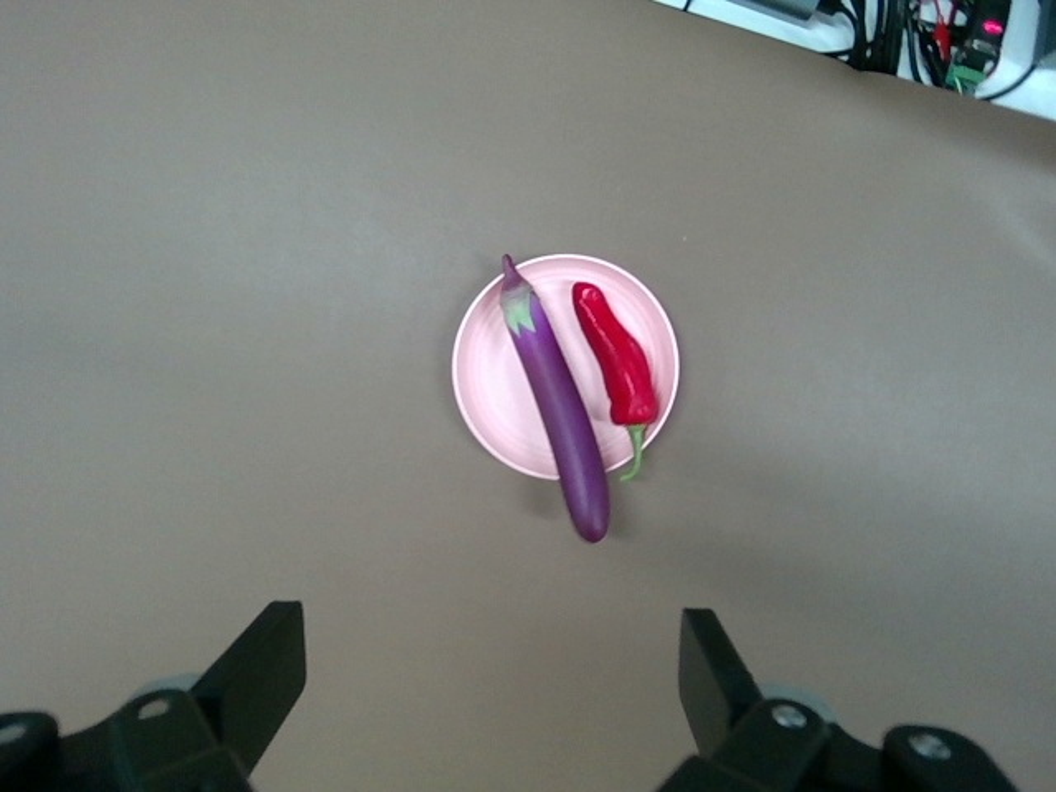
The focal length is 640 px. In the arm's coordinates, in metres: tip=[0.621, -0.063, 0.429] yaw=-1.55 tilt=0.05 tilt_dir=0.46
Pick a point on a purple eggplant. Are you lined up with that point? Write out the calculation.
Purple eggplant: pixel (581, 471)
Going straight down, the gripper lands at: (532, 451)
Error right in the picture ≈ 0.041 m
Error up in the picture ≈ -0.010 m
Picture right, in the arm's axes = (cos(yaw), sin(yaw)) = (cos(-1.55), sin(-1.55)) = (0.021, -1.000)
Picture up, in the arm's axes = (-sin(yaw), cos(yaw)) = (1.000, 0.021)
Move = error right * picture right + error up * picture up = 0.041 * (0.021, -1.000) + (-0.010) * (1.000, 0.021) = (-0.009, -0.041) m
New position = tip + move = (0.621, -0.063) + (-0.009, -0.041) = (0.612, -0.104) m
Length of the move = sqrt((-0.009)^2 + (-0.041)^2) = 0.042 m
Lined up (within 0.02 m)? 0.042 >= 0.02, so no
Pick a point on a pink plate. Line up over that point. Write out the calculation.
Pink plate: pixel (497, 403)
Going straight down, the gripper lands at: (532, 451)
Error right in the picture ≈ -0.032 m
Error up in the picture ≈ 0.044 m
Picture right, in the arm's axes = (cos(yaw), sin(yaw)) = (cos(-1.55), sin(-1.55)) = (0.021, -1.000)
Picture up, in the arm's axes = (-sin(yaw), cos(yaw)) = (1.000, 0.021)
Move = error right * picture right + error up * picture up = -0.032 * (0.021, -1.000) + 0.044 * (1.000, 0.021) = (0.043, 0.033) m
New position = tip + move = (0.621, -0.063) + (0.043, 0.033) = (0.664, -0.030) m
Length of the move = sqrt(0.043^2 + 0.033^2) = 0.054 m
Lined up before the move (within 0.02 m)? 0.054 >= 0.02, so no
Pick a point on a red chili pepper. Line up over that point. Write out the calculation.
Red chili pepper: pixel (621, 355)
Going straight down, the gripper lands at: (532, 451)
Error right in the picture ≈ 0.077 m
Error up in the picture ≈ 0.084 m
Picture right, in the arm's axes = (cos(yaw), sin(yaw)) = (cos(-1.55), sin(-1.55)) = (0.021, -1.000)
Picture up, in the arm's axes = (-sin(yaw), cos(yaw)) = (1.000, 0.021)
Move = error right * picture right + error up * picture up = 0.077 * (0.021, -1.000) + 0.084 * (1.000, 0.021) = (0.086, -0.075) m
New position = tip + move = (0.621, -0.063) + (0.086, -0.075) = (0.707, -0.138) m
Length of the move = sqrt(0.086^2 + (-0.075)^2) = 0.114 m
Lined up before the move (within 0.02 m)? 0.114 >= 0.02, so no
